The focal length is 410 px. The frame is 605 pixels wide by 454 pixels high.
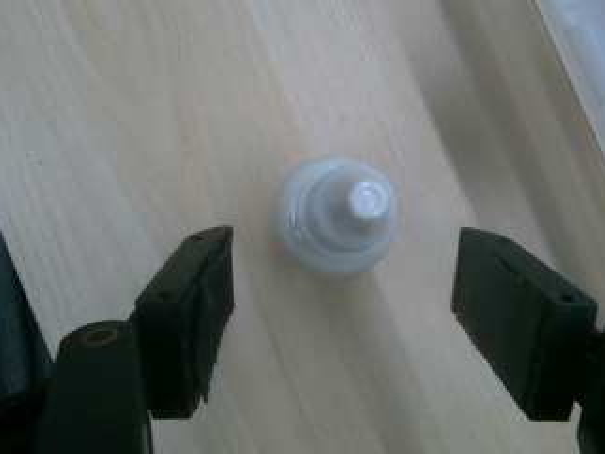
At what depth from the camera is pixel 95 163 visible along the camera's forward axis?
14.3 cm

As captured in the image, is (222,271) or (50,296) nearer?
(222,271)

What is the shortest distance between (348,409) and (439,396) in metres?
0.034

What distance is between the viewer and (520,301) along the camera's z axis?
0.249ft

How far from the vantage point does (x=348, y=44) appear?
0.151m

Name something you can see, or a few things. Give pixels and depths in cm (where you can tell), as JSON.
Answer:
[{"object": "table", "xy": [140, 114], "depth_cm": 14.5}, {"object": "small white bottle", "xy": [335, 218]}]

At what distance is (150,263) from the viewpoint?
14.4cm

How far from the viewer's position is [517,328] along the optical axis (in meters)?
0.077

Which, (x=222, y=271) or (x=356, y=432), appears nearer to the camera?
(x=222, y=271)

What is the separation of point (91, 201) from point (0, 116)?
43 millimetres

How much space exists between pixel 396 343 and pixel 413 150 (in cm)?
7.1

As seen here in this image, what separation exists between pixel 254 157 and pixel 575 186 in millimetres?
123

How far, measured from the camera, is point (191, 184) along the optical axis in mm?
145

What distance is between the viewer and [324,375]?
5.80 inches

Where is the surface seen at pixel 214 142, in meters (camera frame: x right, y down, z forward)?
(-0.031, -0.030, 0.146)

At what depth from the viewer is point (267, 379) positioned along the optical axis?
14.6cm

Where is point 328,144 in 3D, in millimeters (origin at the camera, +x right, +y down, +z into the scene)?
(9, -30, 149)
